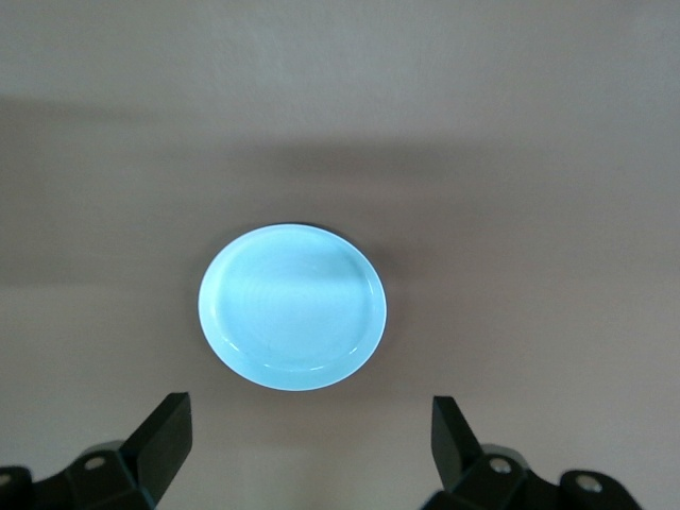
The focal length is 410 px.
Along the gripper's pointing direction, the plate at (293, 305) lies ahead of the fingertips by 26.3 centimetres.
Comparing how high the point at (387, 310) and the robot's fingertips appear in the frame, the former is higher.
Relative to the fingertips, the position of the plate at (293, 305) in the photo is higher.
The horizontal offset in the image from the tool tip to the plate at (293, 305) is 3.7 centimetres left.
